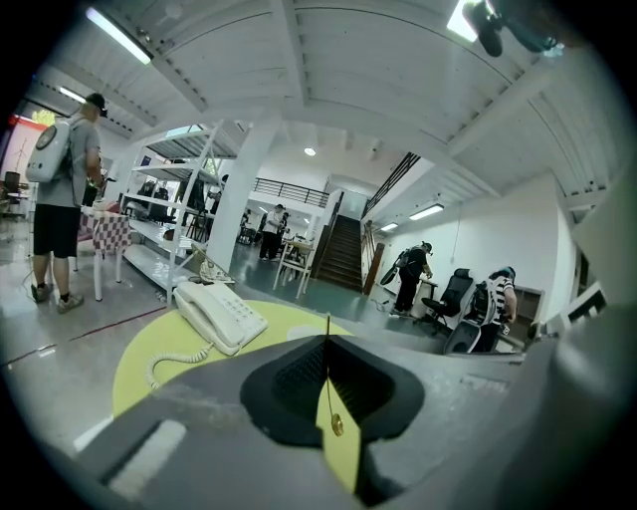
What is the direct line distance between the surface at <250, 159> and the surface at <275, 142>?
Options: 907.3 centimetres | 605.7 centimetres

605.7 centimetres

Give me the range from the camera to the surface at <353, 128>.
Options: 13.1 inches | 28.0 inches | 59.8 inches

59.8 inches

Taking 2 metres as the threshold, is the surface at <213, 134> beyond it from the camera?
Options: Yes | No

No

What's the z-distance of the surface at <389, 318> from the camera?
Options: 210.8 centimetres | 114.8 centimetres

210.8 centimetres

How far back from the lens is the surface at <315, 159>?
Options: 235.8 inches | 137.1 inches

235.8 inches

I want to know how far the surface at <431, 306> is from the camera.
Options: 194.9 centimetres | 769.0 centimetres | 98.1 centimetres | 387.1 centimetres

194.9 centimetres

